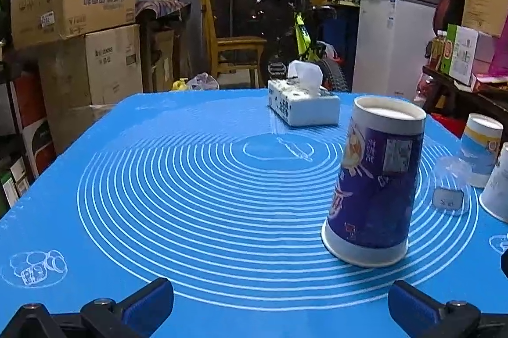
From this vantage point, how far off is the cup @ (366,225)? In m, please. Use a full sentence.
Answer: Along the camera's viewing axis, the cup @ (366,225) is 0.252 metres out.
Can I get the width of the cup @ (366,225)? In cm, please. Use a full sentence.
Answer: To grasp the cup @ (366,225), the gripper must open about 6.3 centimetres.
